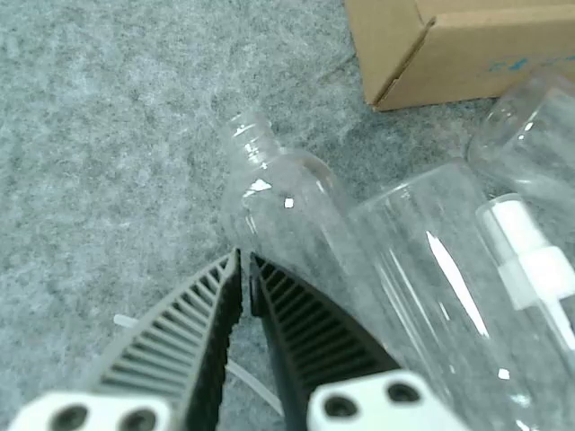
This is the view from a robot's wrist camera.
Does the point at (142, 328) appear deeper in the image than the point at (492, 233)? Answer: No
is the camera less than 8 centimetres away from the point at (227, 179) Answer: No
From where the camera stands, is the point at (26, 245) or the point at (468, 99) closer? Answer: The point at (26, 245)
